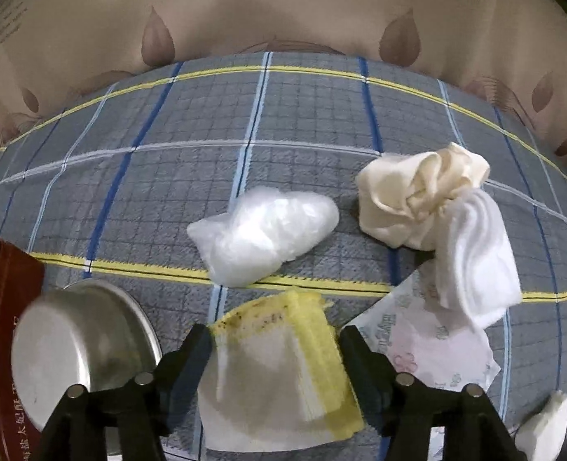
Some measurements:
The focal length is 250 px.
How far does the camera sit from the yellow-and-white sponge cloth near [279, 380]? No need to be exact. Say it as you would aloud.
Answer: nine centimetres
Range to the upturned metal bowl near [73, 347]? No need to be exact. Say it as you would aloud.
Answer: eight centimetres
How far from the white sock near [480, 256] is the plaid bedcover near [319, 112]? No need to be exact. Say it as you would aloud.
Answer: seventeen centimetres
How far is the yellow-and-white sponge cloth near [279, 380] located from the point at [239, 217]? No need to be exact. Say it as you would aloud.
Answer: seven centimetres
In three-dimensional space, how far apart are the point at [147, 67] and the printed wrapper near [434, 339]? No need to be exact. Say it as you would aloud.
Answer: thirty-nine centimetres
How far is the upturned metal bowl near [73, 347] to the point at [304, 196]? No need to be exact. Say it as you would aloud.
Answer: fourteen centimetres
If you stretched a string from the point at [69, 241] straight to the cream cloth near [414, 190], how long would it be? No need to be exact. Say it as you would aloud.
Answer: twenty-four centimetres
